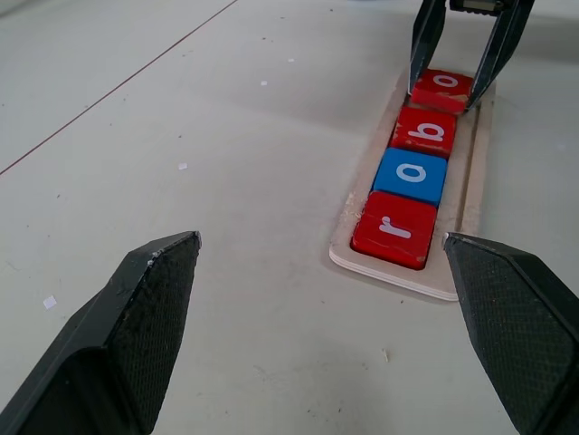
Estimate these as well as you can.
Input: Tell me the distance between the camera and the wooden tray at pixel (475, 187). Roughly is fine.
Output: 174 mm
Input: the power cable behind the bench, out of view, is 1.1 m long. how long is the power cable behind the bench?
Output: the power cable is 1.1 m long.
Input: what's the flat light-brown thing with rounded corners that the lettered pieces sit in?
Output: a wooden tray
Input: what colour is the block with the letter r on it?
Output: red
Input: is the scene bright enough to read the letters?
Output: yes, bright enough
